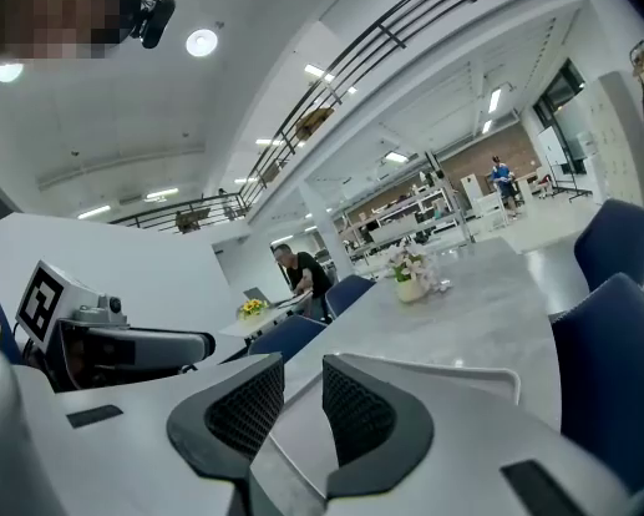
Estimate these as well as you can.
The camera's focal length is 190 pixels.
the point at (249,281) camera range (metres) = 5.07
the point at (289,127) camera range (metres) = 3.41
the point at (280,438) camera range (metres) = 0.27
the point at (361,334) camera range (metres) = 0.57
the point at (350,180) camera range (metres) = 2.88
